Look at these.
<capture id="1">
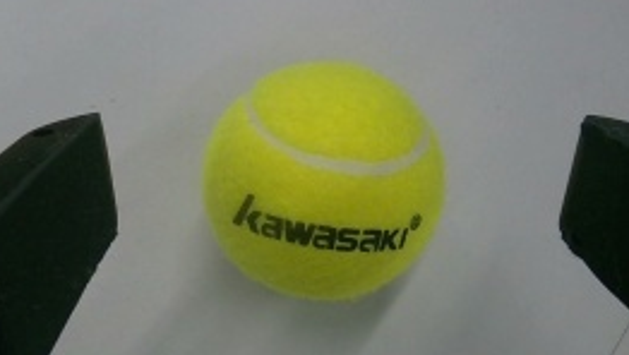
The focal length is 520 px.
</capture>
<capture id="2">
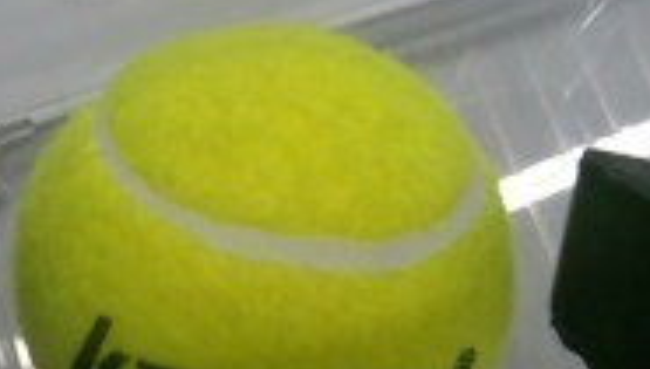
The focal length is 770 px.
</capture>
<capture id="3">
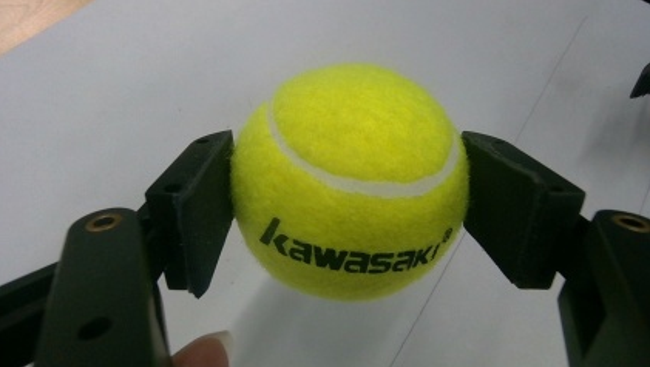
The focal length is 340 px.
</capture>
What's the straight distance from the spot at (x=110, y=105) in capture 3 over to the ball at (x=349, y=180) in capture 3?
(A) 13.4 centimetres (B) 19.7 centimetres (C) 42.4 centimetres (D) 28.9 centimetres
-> B
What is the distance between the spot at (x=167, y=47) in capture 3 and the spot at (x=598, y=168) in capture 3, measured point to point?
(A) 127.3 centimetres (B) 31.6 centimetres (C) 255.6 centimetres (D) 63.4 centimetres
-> B
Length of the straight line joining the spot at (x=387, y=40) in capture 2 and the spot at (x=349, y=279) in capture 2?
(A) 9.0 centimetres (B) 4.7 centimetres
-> A
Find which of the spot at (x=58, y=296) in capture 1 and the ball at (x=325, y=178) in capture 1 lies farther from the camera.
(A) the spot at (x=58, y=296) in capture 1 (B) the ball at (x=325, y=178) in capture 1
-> B
